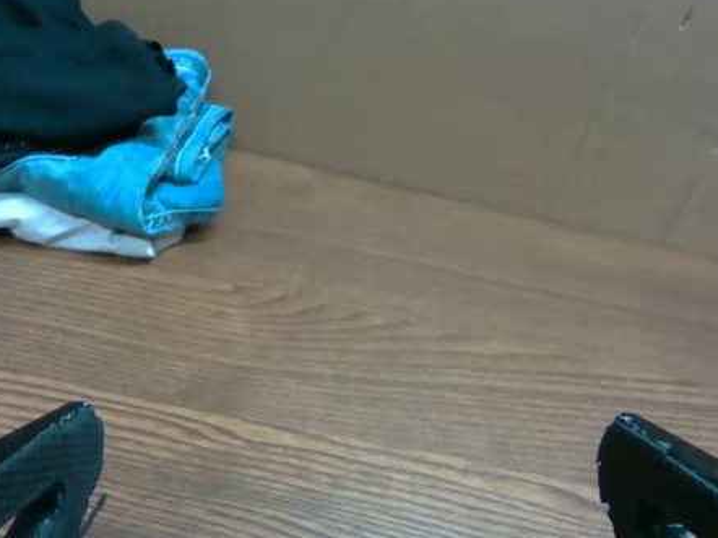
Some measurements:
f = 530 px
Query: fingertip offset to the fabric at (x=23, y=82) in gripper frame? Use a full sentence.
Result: To bring the fingertips to the fabric at (x=23, y=82), the gripper must move 22.2 cm to the left, 1.7 cm up and 29.0 cm forward.
